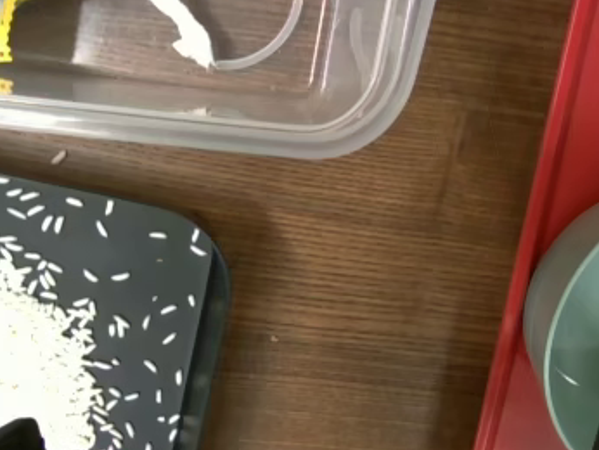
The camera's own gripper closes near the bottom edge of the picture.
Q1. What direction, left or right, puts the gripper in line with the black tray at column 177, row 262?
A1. The answer is left.

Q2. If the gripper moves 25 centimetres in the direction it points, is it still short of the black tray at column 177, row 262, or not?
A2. no

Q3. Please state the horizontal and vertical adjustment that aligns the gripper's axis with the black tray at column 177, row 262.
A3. Move the gripper 5.5 centimetres left and 2.6 centimetres down.

